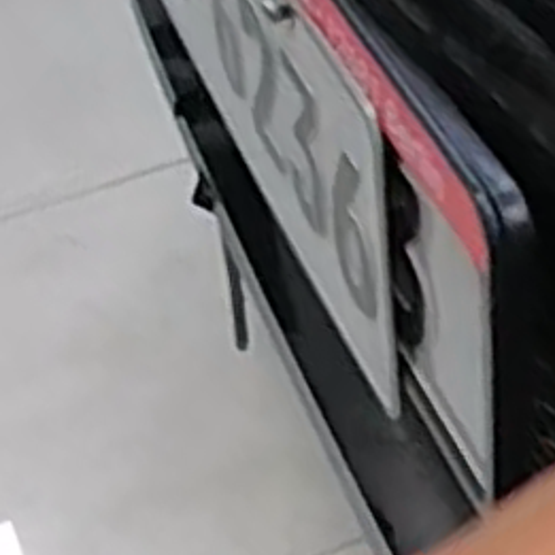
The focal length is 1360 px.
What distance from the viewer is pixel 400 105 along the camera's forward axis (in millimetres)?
364

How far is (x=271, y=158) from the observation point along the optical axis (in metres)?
0.521

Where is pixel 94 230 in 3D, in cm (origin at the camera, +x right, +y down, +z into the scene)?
(-19.9, -5.2, 149.4)

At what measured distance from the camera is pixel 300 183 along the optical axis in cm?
49.4

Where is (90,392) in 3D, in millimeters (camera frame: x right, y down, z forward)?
(-207, 127, 1528)

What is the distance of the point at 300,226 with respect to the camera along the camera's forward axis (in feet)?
1.653

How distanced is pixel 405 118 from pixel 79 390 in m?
1.197

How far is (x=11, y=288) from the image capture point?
1508mm

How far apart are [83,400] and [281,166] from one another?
1055 mm

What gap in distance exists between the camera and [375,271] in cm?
43.5

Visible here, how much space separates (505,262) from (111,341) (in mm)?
1200

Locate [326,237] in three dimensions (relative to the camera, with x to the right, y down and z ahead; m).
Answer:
(0.017, -0.014, 0.482)

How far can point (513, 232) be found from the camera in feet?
1.078

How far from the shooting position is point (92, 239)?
1500 mm

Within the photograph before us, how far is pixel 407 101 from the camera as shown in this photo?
0.359 m

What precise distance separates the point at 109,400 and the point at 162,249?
0.183 meters
